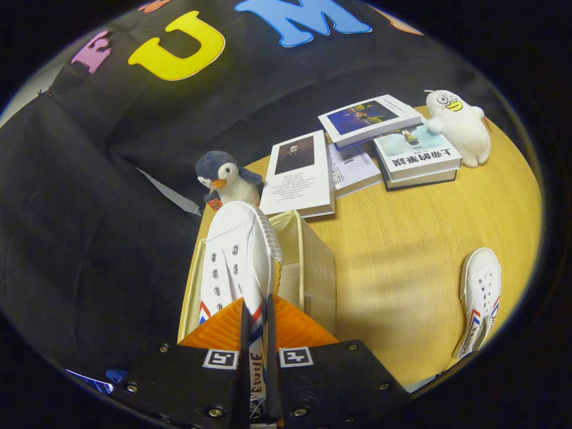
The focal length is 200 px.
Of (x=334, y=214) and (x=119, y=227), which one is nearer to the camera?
(x=334, y=214)

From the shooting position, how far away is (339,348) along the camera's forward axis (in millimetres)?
64

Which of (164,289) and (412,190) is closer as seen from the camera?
(412,190)

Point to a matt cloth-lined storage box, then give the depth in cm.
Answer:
(315, 261), 24.9 cm

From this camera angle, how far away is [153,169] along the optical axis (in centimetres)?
84.7

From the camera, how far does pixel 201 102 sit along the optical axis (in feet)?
1.887

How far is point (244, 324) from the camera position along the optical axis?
0.314 ft

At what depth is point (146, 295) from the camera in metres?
0.692

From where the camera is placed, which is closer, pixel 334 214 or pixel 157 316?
pixel 334 214

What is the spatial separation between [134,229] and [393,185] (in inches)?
40.88

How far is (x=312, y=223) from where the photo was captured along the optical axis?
0.452m

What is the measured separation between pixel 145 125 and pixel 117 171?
1.081 ft

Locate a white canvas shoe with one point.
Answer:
(235, 261)

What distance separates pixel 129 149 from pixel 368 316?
1.177 meters

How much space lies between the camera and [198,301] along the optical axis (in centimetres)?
26.7

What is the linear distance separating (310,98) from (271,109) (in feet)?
0.496

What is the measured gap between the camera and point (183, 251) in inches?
37.74

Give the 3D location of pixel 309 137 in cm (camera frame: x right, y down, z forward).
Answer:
(7.5, -25.6, 53.2)

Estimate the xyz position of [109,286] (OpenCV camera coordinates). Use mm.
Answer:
(-758, 363, 533)

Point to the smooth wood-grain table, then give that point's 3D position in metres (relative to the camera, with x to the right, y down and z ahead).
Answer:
(407, 239), at (0.232, 0.049, 0.315)
